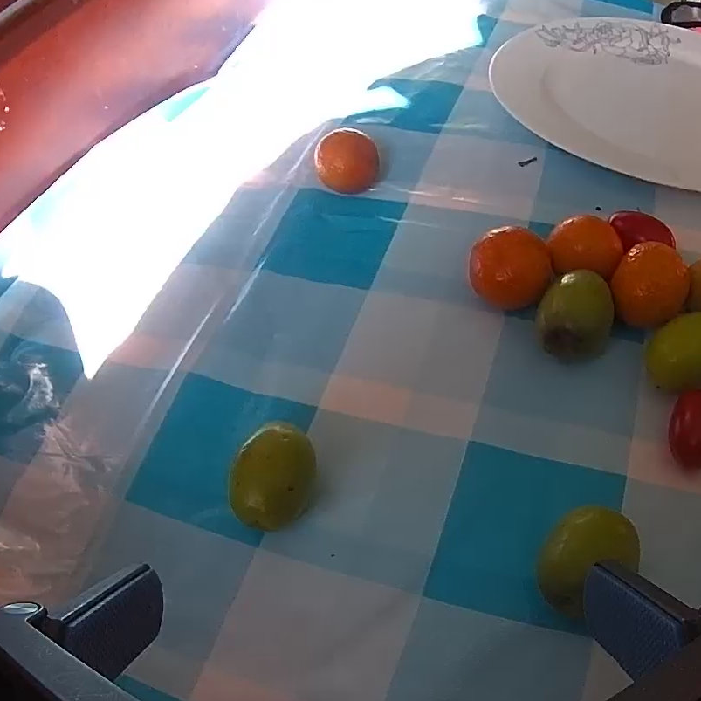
Which way, right or left, should the view swing so the shot moves off the orange fruit near (507, 266) and onto the green fruit near (275, 468)?
Answer: left
Of the orange fruit near (507, 266) or the green fruit near (275, 468), which would a left-moving sweep hit last?
Answer: the green fruit
